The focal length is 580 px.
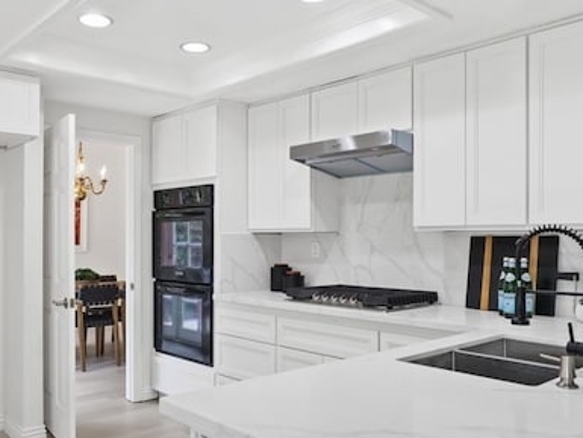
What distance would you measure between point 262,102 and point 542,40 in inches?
72.2

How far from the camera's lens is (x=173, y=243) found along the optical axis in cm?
423

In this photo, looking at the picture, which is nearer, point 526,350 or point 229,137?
point 526,350

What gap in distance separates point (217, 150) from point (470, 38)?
1.75 meters

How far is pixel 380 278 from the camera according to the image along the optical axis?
3.65 meters

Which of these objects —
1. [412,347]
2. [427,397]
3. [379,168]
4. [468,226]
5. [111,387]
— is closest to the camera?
[427,397]

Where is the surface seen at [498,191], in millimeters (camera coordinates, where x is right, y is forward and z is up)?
(963, 2798, 125)

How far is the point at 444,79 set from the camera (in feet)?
9.87

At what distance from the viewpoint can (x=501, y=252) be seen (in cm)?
312

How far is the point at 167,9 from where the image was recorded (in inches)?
110

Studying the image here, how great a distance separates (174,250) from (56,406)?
1356mm

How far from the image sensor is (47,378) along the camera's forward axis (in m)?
3.54

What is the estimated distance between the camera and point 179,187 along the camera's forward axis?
422 centimetres

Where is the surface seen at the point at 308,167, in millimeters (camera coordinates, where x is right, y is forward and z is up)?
(98, 3645, 318)

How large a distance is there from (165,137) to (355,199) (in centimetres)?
152

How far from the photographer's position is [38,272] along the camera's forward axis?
3.38m

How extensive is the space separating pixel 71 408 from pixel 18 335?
2.02 feet

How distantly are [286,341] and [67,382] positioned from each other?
4.17 feet

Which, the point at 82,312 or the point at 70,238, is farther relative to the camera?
the point at 82,312

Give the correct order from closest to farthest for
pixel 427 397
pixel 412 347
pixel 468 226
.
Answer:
pixel 427 397 < pixel 412 347 < pixel 468 226

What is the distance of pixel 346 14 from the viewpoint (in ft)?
9.51

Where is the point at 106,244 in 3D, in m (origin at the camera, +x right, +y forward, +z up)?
(-2.39, 7.36, -0.33)

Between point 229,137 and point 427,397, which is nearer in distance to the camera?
point 427,397
